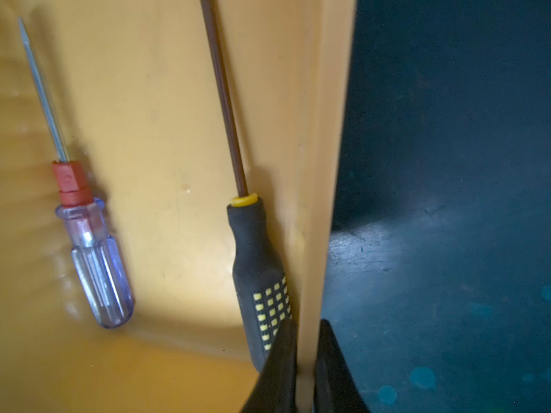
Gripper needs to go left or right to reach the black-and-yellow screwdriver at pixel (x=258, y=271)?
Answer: left
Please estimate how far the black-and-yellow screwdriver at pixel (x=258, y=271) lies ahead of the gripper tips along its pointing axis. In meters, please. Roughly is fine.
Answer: about 0.03 meters
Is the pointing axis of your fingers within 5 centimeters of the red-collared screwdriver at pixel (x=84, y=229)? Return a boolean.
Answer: false
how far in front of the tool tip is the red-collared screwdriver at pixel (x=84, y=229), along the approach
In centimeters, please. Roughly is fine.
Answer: about 6 centimeters
